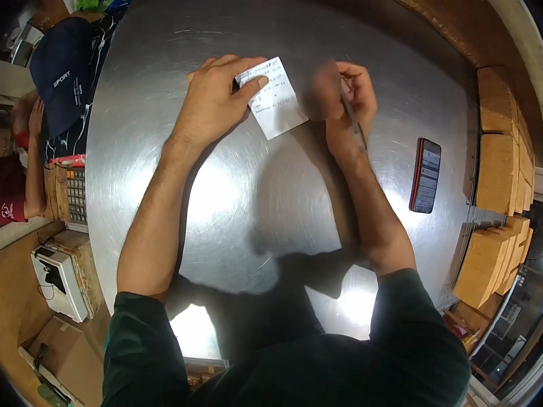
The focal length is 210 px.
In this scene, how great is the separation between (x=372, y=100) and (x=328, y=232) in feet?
0.734

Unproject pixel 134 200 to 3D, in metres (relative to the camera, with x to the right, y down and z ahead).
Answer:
(-0.213, -0.006, 0.274)

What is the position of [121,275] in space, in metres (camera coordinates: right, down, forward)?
(-0.207, 0.097, 0.220)

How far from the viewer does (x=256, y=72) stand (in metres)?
0.256

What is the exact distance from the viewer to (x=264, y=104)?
282mm

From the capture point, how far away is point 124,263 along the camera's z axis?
0.219 m

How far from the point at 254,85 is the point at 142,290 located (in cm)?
31.2

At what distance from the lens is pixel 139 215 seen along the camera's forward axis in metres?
0.224

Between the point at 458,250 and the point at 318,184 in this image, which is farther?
the point at 458,250

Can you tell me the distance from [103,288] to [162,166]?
0.290 meters

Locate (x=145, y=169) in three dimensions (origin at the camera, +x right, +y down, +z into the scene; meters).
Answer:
(-0.187, -0.051, 0.269)

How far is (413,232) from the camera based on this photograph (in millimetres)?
391

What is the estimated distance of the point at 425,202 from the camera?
0.367 m

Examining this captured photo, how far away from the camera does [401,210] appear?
14.91 inches

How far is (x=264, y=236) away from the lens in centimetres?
33.1

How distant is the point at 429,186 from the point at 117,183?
23.42 inches

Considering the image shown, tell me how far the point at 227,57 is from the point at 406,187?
400mm

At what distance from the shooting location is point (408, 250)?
11.72 inches

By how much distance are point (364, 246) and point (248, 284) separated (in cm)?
21.3
